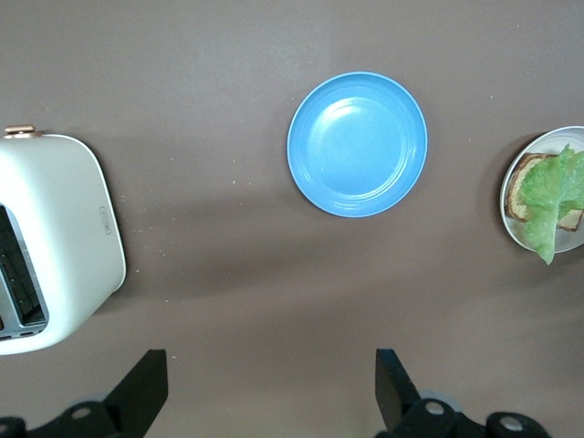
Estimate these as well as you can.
I'm the arm. In my wrist camera, how far is the blue plate near (x=358, y=136) above or below where I'm pointing?
1) 15.4 centimetres up
2) 15.4 centimetres down
1
I'm the arm. In my wrist camera, how far is the toaster near (x=61, y=251) above or below where I'm pointing?
1.5 centimetres up
would 9 centimetres of forward travel leave the gripper short of the toaster near (x=61, y=251)
1) Yes
2) No
1
Operator question: is the toaster near (x=61, y=251) on the right of the gripper?
1) No
2) Yes
1
How far to the side of the end effector does the blue plate near (x=358, y=136) lie?
1) 9.9 centimetres to the right
2) 9.9 centimetres to the left
1
Along the gripper's forward direction, how far do the fingertips have left to the blue plate near (x=358, y=136)?
1) 35.0 centimetres
2) 14.9 centimetres
3) 22.8 centimetres
4) 9.7 centimetres
1
